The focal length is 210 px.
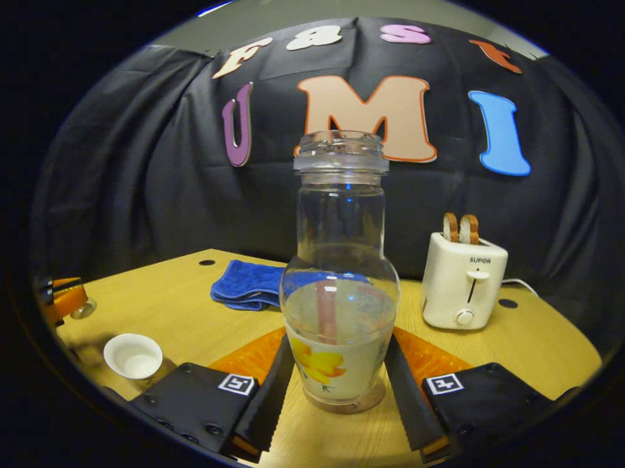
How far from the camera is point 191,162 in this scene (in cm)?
54.9

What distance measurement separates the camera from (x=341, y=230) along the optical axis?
8.4cm

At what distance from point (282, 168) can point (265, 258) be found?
29.8cm

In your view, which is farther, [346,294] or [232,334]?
[232,334]

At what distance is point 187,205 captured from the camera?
0.58 m

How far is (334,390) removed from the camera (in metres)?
0.10

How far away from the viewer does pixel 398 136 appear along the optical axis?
0.41m

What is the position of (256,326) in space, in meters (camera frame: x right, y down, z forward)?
(-0.084, 0.147, 0.264)

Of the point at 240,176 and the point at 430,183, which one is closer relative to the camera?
the point at 430,183

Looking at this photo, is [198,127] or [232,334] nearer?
[232,334]

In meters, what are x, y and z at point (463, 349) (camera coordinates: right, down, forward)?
(0.194, 0.177, 0.183)

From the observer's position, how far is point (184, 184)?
0.56 meters

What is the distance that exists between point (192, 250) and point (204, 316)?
0.45 metres

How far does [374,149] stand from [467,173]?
443 mm

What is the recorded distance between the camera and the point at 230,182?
0.60 metres

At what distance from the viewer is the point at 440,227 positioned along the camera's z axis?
0.41m

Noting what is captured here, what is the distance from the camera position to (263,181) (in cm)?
56.2

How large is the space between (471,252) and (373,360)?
0.699ft

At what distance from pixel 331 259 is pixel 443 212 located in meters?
0.43

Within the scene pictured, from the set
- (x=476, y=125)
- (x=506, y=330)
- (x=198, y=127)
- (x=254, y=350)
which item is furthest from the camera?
(x=198, y=127)

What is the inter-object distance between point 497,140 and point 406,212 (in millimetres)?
336

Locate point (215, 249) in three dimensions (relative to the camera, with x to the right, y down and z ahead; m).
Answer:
(-0.339, 0.057, 0.674)

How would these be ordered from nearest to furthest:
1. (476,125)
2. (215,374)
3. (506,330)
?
(215,374) < (506,330) < (476,125)
